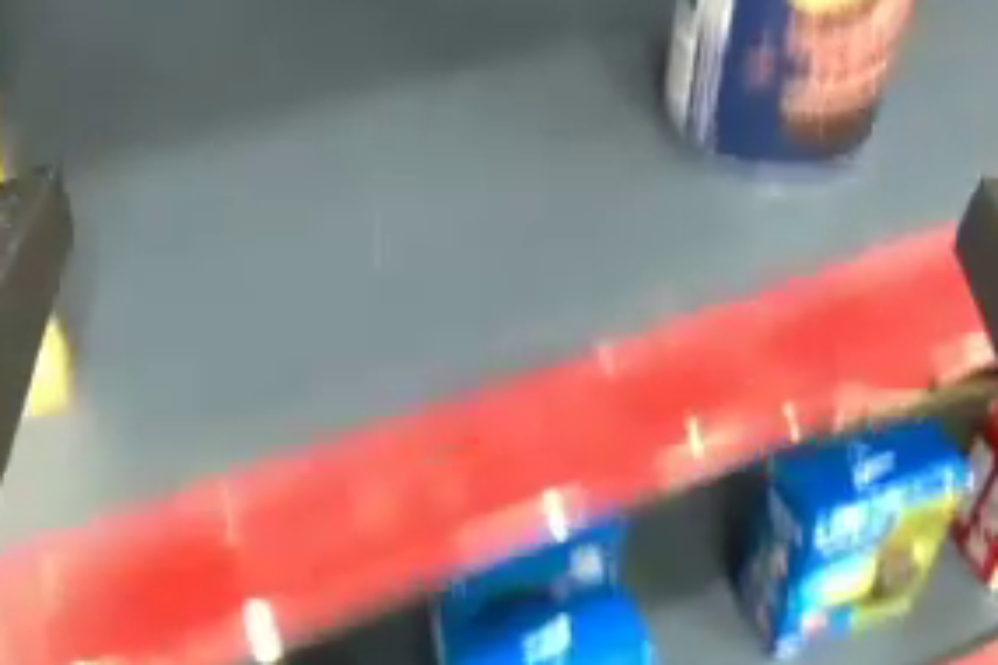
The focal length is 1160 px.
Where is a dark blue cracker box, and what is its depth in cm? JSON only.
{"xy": [863, 491], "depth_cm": 56.6}
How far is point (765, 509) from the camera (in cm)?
59.7
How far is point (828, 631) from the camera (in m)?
0.641
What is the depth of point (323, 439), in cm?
28.5
